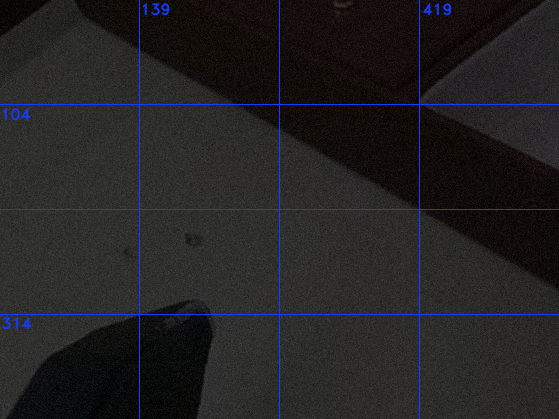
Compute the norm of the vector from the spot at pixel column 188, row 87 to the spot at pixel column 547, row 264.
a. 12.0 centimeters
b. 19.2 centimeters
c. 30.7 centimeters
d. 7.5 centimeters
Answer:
a
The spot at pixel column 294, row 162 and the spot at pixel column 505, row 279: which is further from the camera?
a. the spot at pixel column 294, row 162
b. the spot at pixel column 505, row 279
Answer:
a
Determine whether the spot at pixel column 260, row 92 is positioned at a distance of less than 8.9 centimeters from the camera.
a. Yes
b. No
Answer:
b
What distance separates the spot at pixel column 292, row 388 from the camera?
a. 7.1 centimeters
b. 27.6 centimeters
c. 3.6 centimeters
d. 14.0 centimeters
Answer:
d
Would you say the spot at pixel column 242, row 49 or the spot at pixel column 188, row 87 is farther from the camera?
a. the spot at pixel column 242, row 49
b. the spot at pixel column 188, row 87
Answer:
b
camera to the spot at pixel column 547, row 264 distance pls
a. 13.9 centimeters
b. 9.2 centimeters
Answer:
a
